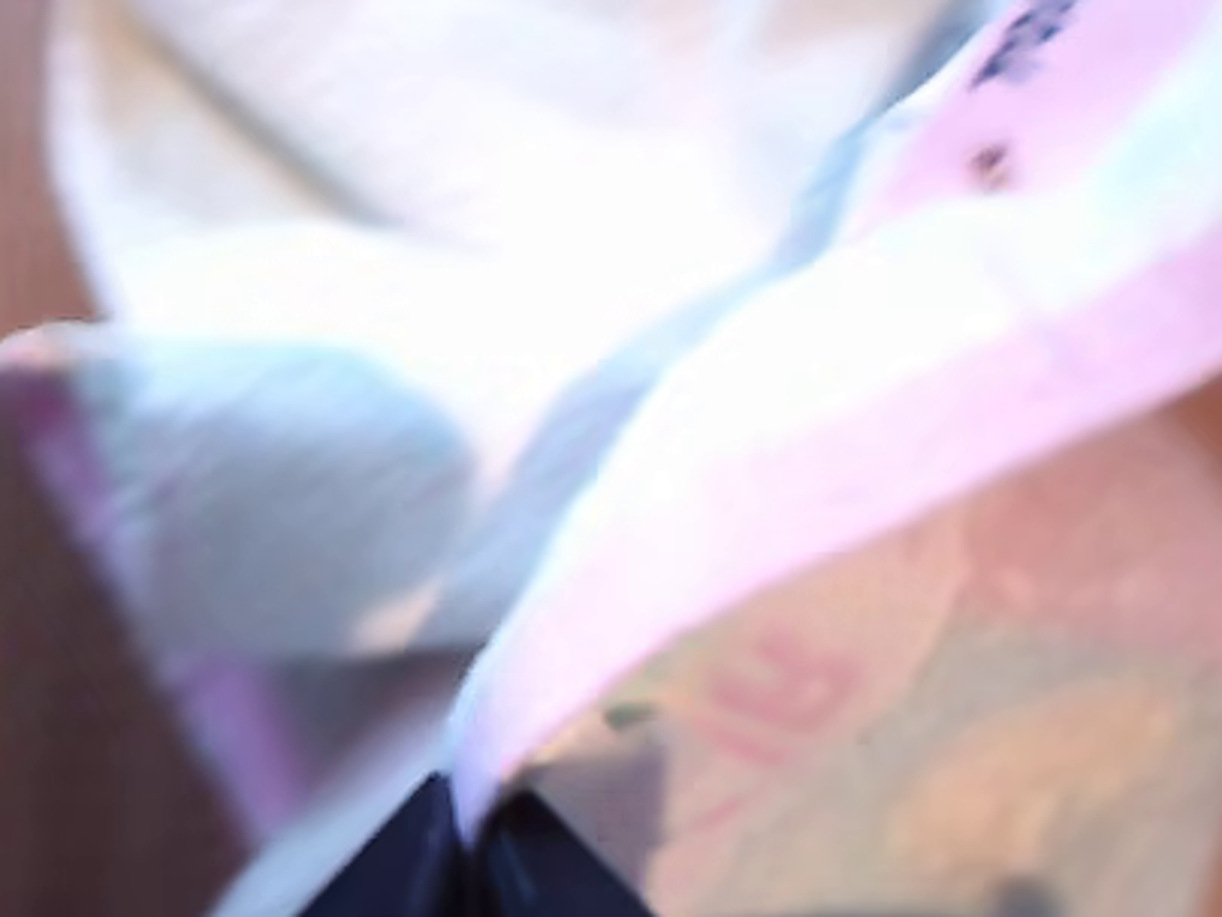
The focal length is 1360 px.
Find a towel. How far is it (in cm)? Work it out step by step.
Location: (677, 276)
Edges: (22, 426), (1217, 430)
Size in pixels = √((1217 - 22)² + (430 - 426)²) = 1195 px
Actual size ≈ 18.0 cm
Distance = focal length × actual size / size in pixels = 1360 × 18.0 / 1195 = 20.5 cm
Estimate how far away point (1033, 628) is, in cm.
18.7
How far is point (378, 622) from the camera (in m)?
0.18
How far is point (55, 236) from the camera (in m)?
0.22
